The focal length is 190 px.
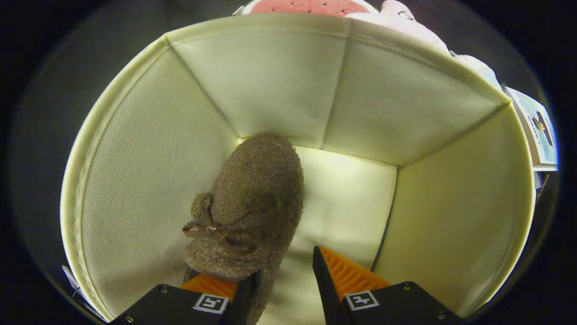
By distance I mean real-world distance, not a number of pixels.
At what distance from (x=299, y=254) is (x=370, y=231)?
8.1 cm

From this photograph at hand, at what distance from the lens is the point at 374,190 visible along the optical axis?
18.8 cm

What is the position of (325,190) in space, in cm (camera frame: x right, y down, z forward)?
(3.9, 3.2, 19.1)

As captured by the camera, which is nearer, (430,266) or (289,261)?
(430,266)

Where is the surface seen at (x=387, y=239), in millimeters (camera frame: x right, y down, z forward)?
(106, 92, 164)

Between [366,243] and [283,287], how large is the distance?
104 millimetres

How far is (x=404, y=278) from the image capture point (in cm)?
10.3

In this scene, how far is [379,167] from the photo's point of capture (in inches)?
7.73

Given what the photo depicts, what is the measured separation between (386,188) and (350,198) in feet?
0.147

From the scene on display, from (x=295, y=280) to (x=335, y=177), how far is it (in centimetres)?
13.3

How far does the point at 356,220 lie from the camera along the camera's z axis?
178mm

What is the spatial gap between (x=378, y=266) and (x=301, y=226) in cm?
10.1

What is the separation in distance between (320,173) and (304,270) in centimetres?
11.9

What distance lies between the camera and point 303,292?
0.503 ft

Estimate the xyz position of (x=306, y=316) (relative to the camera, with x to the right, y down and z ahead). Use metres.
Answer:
(0.021, 0.199, 0.141)

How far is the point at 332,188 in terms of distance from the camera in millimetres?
191

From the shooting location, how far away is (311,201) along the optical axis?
0.188 m

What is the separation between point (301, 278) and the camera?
160 millimetres

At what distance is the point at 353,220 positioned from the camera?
178 mm
